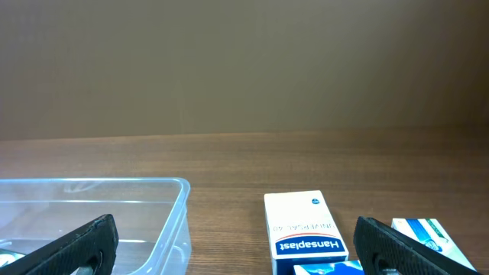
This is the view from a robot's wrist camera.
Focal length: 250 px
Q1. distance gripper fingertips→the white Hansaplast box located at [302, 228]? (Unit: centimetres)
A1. about 22.1 cm

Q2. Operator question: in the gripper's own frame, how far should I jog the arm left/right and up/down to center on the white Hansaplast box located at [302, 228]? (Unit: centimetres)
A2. right 7.0 cm; down 14.7 cm

